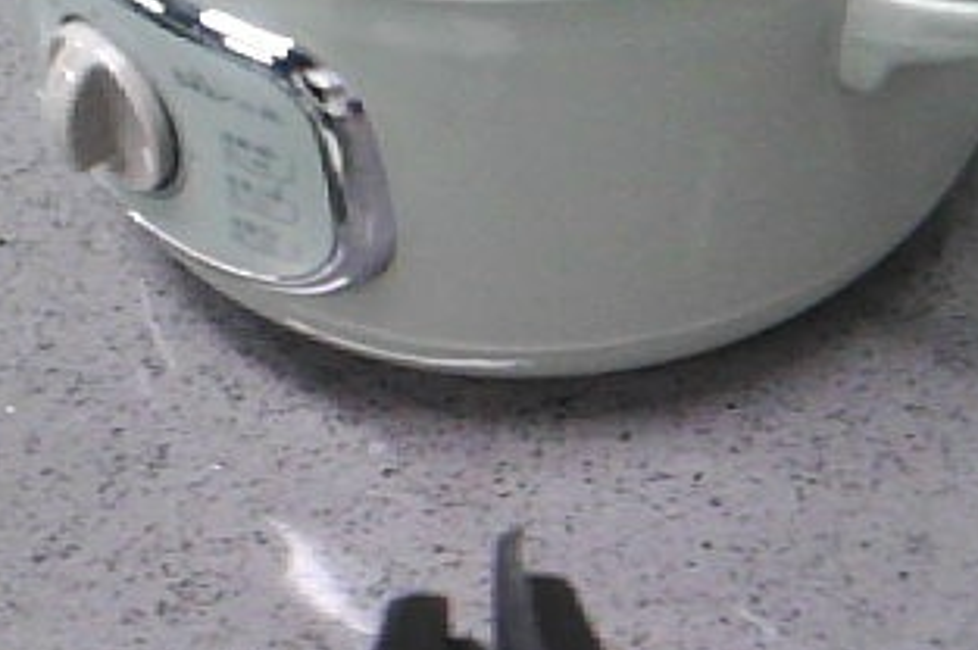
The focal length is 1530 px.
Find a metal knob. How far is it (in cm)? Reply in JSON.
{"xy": [107, 120], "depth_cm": 32.4}
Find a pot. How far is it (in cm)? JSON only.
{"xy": [448, 142], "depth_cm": 29.3}
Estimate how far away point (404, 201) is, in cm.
30.7
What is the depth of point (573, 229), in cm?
31.2
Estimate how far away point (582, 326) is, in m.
0.335
